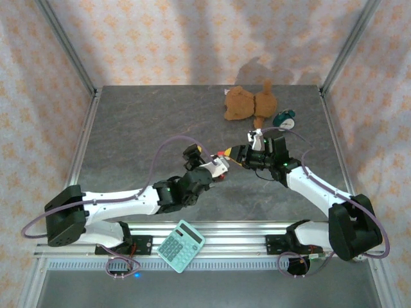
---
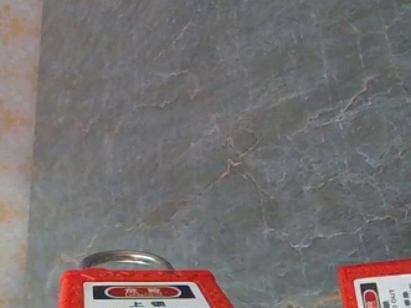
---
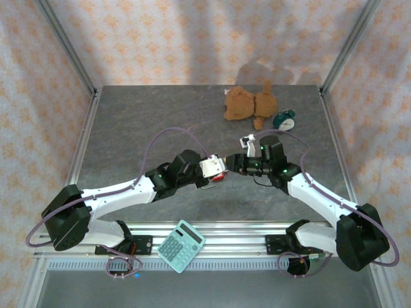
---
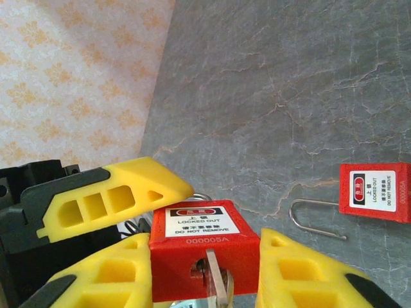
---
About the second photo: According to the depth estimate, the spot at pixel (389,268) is 19.5cm from the camera.
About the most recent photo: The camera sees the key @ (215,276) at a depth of 7.1cm.
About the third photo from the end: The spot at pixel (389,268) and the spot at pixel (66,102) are 45.7cm apart.
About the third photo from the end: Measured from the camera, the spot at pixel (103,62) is 48.7cm away.
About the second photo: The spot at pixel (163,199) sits 37.6cm from the camera.
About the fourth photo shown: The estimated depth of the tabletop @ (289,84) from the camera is 28.0cm.
